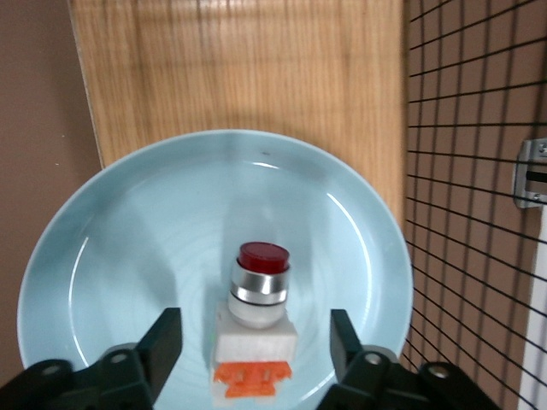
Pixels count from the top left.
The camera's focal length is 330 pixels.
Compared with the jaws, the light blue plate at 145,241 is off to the left.
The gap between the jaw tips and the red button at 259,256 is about 0.045m.
